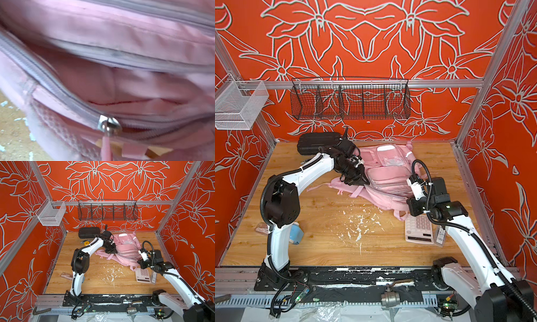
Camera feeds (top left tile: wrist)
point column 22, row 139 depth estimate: 25.7 cm
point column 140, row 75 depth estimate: 13.9 cm
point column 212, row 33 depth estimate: 14.6 cm
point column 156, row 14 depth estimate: 14.2 cm
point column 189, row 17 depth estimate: 14.1 cm
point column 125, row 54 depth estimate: 13.6 cm
